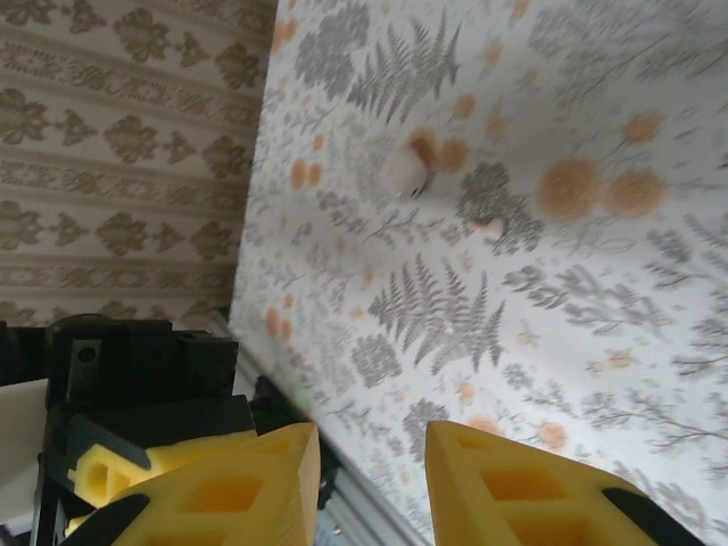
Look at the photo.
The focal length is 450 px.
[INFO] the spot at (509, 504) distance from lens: 2.4 in
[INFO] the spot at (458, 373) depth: 14.0 in
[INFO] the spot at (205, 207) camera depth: 28.8 in
